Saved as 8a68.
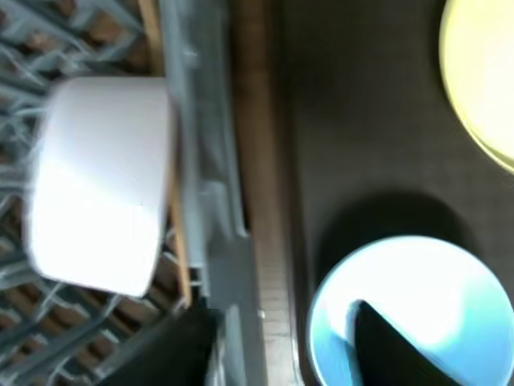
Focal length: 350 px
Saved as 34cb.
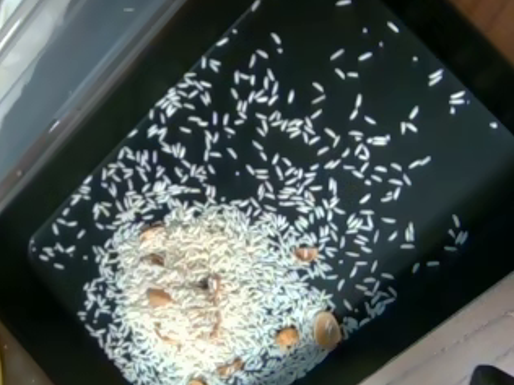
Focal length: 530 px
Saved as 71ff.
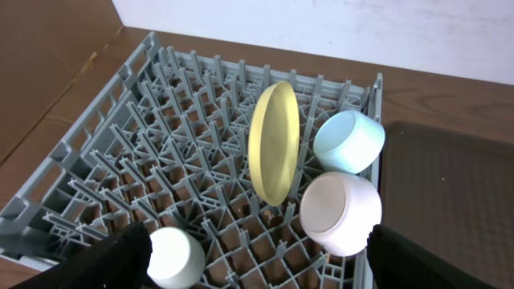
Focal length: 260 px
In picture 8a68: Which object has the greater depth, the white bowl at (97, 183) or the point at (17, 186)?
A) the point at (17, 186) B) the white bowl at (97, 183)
A
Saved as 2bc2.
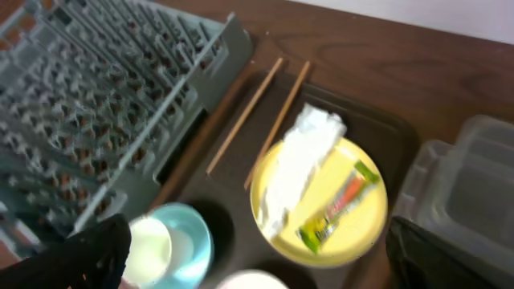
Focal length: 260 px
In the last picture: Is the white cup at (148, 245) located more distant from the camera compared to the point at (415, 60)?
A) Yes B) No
B
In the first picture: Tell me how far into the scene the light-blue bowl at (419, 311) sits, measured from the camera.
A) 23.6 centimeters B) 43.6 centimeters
A
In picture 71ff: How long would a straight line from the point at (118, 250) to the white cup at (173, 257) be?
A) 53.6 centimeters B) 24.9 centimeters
B
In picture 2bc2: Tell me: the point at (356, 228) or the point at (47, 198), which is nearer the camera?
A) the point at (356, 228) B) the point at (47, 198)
A
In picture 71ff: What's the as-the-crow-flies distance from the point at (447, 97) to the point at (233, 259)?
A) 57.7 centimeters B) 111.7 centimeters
A
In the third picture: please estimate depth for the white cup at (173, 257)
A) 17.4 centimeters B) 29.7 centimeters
B
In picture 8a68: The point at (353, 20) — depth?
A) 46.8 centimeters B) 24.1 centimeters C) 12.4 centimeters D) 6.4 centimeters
B
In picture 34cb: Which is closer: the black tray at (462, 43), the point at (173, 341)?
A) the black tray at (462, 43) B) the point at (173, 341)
A
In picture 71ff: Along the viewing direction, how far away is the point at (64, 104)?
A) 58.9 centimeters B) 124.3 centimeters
A
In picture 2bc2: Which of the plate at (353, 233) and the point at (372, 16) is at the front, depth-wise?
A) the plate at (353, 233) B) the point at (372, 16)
A
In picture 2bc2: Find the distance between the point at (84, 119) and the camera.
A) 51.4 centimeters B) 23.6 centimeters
A
